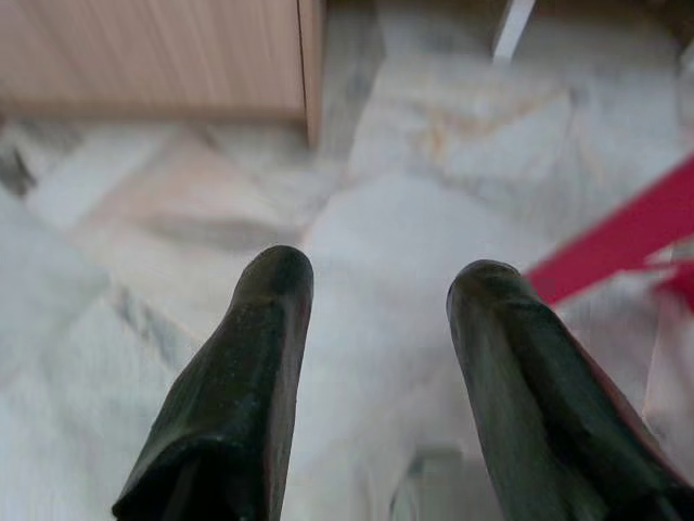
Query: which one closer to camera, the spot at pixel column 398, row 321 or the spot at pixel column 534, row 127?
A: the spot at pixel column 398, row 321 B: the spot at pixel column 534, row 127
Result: A
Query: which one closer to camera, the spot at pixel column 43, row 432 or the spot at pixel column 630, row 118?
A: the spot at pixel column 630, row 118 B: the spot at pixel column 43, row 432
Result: B
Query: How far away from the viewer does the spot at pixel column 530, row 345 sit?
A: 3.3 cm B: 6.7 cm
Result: B
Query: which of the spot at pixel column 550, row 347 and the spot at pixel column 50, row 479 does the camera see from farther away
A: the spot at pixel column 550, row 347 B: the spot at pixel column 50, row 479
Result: B
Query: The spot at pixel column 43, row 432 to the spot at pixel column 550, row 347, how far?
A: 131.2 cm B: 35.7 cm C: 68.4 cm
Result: C
